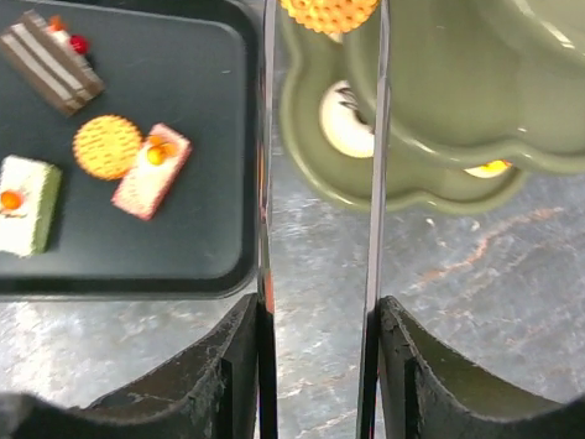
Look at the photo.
pixel 516,281 depth from viewpoint:
457 mm
depth of pixel 406,17:
299 mm
pixel 552,252–pixel 434,35 distance:
280 mm
pixel 37,238 ↔ pixel 516,281 distance:
415 mm
pixel 434,35 z-depth:
302 mm
pixel 20,377 z distance from camera:
369 mm
viewer distance to pixel 37,238:
355 mm
